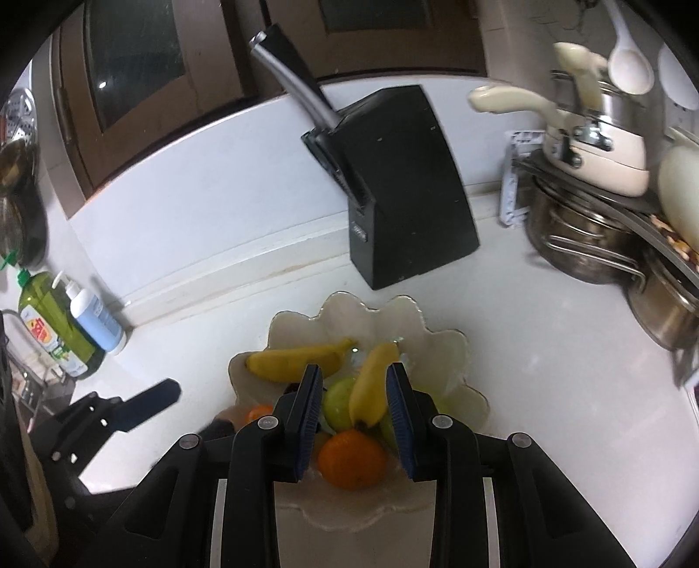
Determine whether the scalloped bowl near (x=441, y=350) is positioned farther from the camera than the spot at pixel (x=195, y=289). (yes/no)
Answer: No
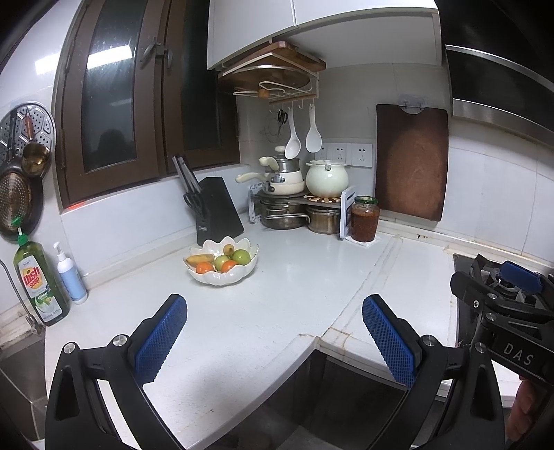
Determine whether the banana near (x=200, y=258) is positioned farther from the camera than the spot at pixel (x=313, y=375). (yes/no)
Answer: Yes
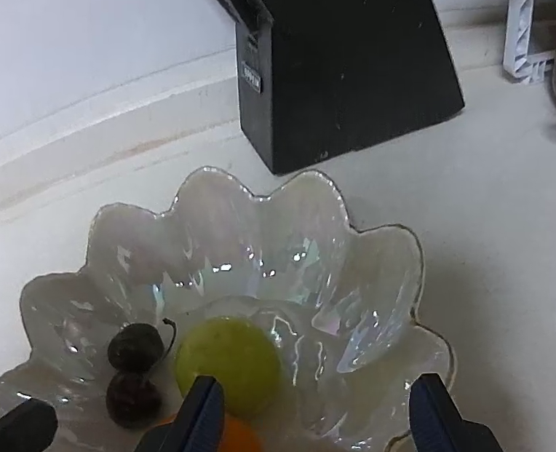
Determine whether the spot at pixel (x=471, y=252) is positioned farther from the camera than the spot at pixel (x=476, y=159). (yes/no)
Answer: No
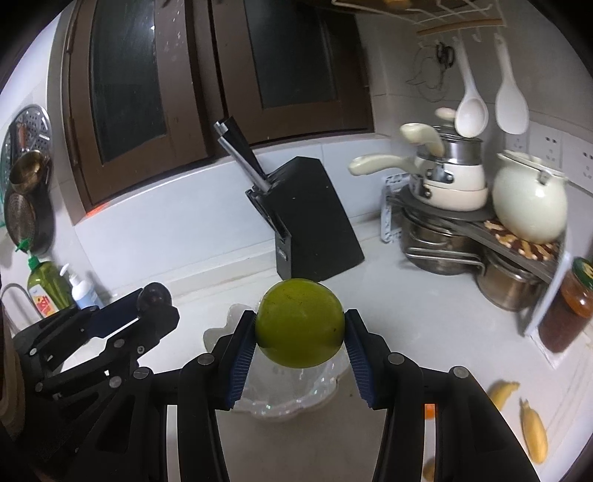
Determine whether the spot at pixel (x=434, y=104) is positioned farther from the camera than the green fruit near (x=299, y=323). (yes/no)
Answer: Yes
